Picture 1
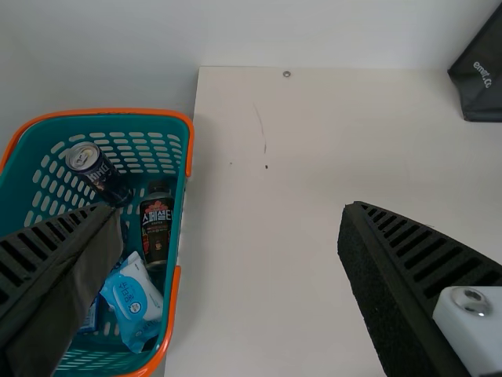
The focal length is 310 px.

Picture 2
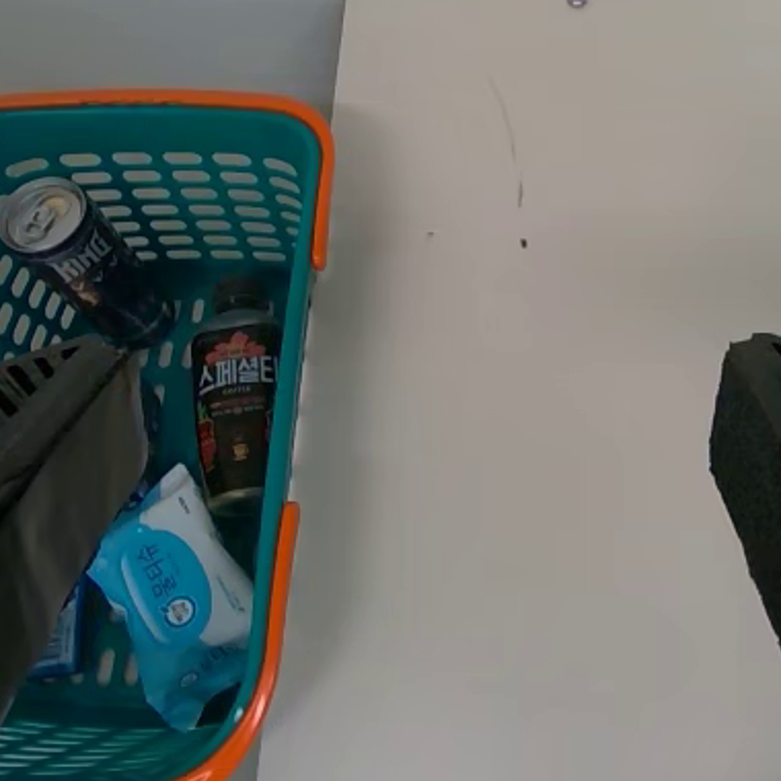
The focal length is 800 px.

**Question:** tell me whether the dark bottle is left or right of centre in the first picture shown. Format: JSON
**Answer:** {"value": "left"}

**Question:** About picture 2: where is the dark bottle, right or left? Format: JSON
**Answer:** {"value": "left"}

